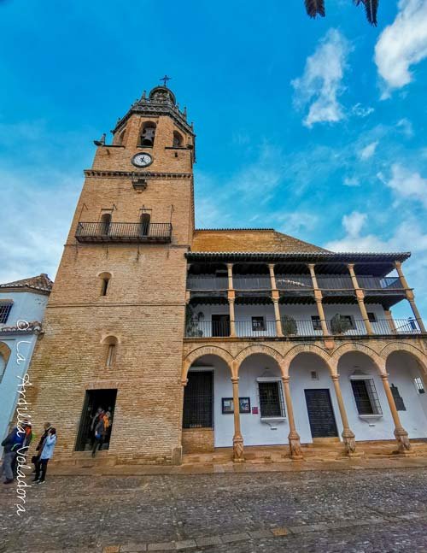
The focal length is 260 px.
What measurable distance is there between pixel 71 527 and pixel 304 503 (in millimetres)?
4474

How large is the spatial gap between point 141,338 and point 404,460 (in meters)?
11.0

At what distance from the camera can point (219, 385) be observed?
1243cm

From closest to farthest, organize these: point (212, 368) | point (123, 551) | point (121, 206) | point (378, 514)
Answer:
1. point (123, 551)
2. point (378, 514)
3. point (212, 368)
4. point (121, 206)

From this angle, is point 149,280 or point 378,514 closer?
point 378,514

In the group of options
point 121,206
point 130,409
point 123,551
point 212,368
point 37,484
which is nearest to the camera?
point 123,551

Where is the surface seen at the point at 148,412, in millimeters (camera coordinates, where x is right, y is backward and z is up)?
(-2533, -10070, -5264)

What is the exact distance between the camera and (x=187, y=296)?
1268 cm

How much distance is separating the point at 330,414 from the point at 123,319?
1071 centimetres

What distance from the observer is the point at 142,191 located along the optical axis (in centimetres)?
1568

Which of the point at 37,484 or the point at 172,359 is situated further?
the point at 172,359

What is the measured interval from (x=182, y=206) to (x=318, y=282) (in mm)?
8885

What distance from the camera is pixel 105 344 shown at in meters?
11.4

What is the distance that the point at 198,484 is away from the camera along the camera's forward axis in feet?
23.3

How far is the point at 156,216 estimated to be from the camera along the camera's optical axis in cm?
1491

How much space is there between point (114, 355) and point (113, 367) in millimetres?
600

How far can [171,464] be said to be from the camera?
9.33m

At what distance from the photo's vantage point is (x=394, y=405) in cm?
1157

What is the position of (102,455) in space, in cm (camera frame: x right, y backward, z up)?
(-403, -940, -649)

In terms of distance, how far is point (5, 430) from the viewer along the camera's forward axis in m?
9.46

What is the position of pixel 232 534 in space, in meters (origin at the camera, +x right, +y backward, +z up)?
(0.31, -4.14, -4.12)

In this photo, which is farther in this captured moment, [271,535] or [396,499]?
[396,499]

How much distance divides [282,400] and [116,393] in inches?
295
